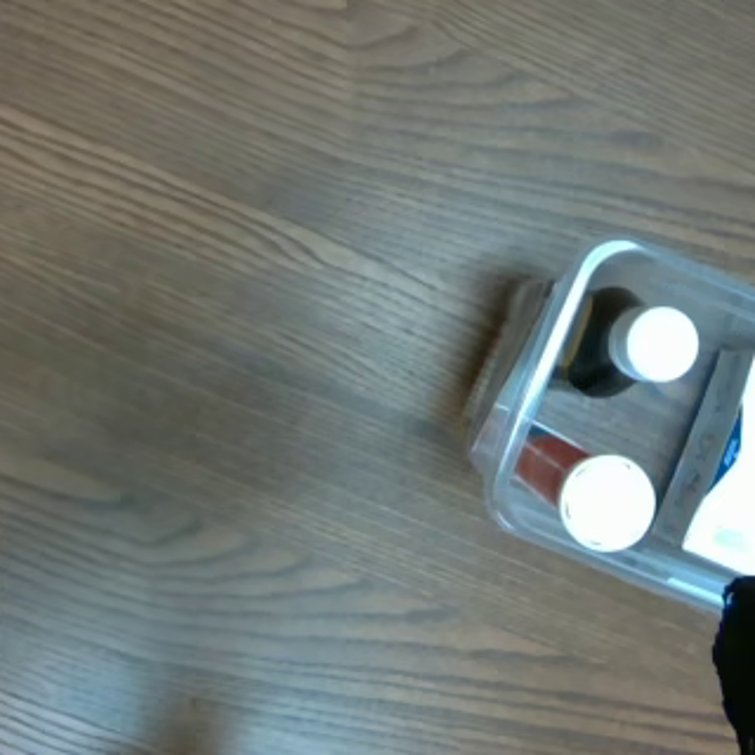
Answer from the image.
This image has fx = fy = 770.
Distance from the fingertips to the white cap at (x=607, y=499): 7.9 inches.
